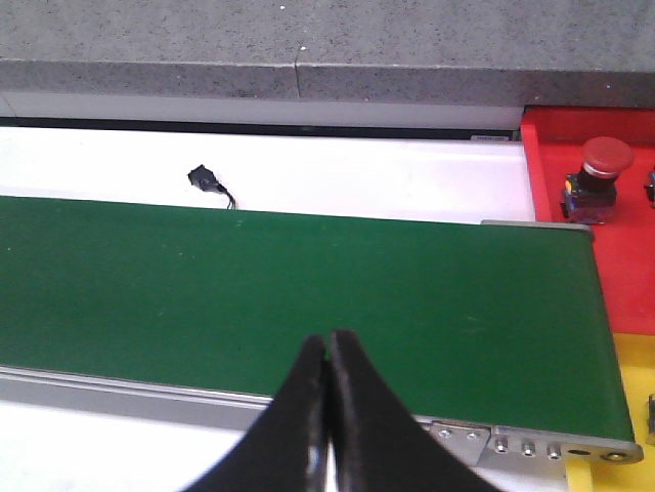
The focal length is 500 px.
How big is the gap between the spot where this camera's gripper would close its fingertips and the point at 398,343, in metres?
0.208

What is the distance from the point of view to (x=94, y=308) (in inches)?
13.96

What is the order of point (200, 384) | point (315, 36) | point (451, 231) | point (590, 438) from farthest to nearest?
point (315, 36), point (451, 231), point (200, 384), point (590, 438)

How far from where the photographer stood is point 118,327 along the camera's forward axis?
34.3 centimetres

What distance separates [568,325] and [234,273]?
22.4cm

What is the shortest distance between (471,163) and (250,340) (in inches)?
11.79

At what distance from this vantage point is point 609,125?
481 mm

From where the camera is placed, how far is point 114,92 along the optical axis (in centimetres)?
53.8

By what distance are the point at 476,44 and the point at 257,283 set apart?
0.308 meters

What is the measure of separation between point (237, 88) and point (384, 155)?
164mm

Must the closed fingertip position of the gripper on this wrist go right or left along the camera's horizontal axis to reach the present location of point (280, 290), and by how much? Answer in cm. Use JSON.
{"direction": "left", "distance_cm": 3.6}

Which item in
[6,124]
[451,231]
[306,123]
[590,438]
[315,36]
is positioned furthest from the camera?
[6,124]

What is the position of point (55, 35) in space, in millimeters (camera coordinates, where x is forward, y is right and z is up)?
(543, -296, 214)

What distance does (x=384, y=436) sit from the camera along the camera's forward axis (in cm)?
7.2

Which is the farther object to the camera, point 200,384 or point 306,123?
point 306,123

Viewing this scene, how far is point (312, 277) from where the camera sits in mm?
354

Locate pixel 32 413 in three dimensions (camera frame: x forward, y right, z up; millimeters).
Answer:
(377, -223, -133)

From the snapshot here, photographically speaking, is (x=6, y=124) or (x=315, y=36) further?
(x=6, y=124)

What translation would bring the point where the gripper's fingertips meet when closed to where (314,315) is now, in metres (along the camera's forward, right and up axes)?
(0.218, -0.012, -0.022)

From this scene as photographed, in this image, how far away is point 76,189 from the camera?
0.527m

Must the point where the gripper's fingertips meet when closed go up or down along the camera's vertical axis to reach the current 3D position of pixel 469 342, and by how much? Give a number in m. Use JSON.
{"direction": "down", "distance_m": 0.035}

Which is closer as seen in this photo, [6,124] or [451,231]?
[451,231]

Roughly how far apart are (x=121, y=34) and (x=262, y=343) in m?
0.395

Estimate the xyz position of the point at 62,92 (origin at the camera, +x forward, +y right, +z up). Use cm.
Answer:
(55.0, -29.2, 15.5)

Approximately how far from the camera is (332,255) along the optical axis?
36.4 cm

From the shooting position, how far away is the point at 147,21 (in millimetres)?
549

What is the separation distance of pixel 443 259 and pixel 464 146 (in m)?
0.212
